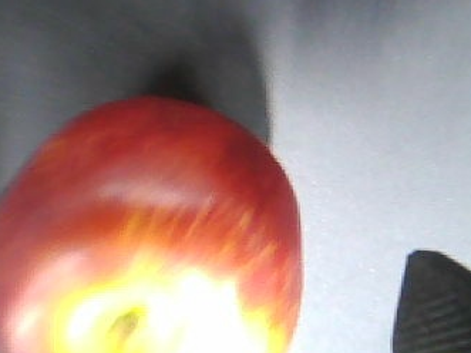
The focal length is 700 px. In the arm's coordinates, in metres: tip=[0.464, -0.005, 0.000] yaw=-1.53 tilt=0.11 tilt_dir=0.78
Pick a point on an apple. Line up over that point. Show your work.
Apple: pixel (143, 252)
Spot straight below the gripper: (159, 235)
Gap right in the image ≈ -0.003 m
Gap up in the image ≈ -0.004 m
Image right, in the arm's axes = (cos(yaw), sin(yaw)) = (cos(-1.53), sin(-1.53)) = (0.041, -0.999)
Image up, in the arm's axes = (-sin(yaw), cos(yaw)) = (0.999, 0.041)
Move = gap right × image right + gap up × image up = -0.003 × (0.041, -0.999) + (-0.004) × (0.999, 0.041) = (-0.004, 0.003) m
New position = tip + move = (0.464, -0.005) + (-0.004, 0.003) = (0.460, -0.002) m
Distance to move = √((-0.004)² + 0.003²) = 0.005 m
Lined up before the move (within 0.02 m)? 0.005 < 0.02, so yes
